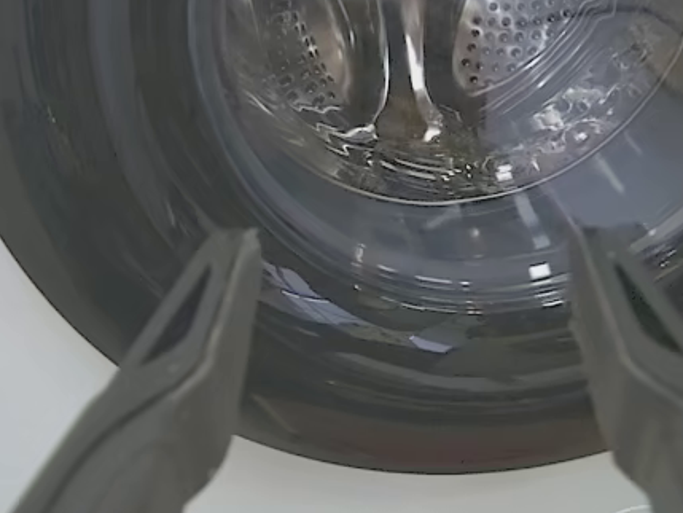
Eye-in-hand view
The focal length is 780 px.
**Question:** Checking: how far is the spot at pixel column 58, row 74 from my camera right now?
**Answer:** Estimated at 0.300 m.

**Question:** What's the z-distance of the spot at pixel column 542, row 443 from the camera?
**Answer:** The depth is 0.421 m.

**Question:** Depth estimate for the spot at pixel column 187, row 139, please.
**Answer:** 0.336 m.

